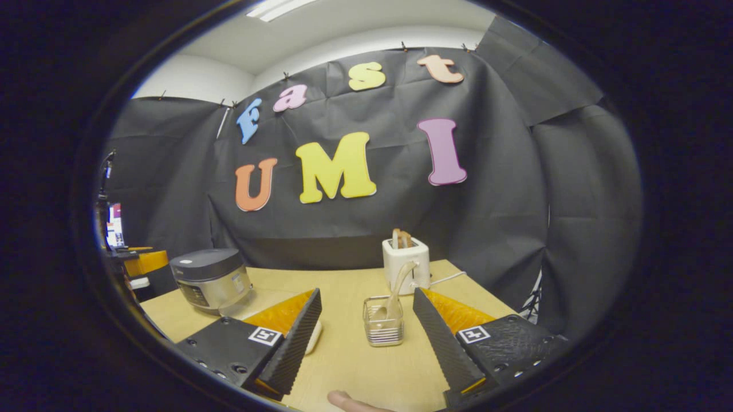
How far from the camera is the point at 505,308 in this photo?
0.313 metres

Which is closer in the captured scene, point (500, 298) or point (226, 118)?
point (500, 298)

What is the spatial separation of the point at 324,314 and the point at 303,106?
108.6 cm

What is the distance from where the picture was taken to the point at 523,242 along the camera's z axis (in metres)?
0.564

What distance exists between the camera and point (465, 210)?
672 millimetres

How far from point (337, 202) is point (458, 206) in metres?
0.497

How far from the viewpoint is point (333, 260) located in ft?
2.694

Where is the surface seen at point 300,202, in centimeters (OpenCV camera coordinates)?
(-28.5, -11.1, 82.7)

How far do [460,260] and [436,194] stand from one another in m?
0.331

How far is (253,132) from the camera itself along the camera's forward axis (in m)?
0.906

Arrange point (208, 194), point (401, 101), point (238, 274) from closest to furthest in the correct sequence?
point (238, 274)
point (401, 101)
point (208, 194)

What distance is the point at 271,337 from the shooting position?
68mm

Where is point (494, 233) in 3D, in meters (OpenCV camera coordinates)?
(0.531, 0.045, 0.627)

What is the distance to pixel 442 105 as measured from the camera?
0.609m

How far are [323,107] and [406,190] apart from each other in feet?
2.109

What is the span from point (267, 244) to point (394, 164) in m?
0.752

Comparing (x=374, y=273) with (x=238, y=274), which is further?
(x=374, y=273)

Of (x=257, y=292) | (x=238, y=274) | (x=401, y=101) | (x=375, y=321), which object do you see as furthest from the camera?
(x=401, y=101)

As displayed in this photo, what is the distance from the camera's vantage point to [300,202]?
2.714ft

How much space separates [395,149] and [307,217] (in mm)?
503

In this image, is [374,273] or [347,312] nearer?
[347,312]

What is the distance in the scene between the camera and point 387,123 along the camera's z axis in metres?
0.698

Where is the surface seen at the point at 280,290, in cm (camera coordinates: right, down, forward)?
(-30.6, 28.2, 61.2)
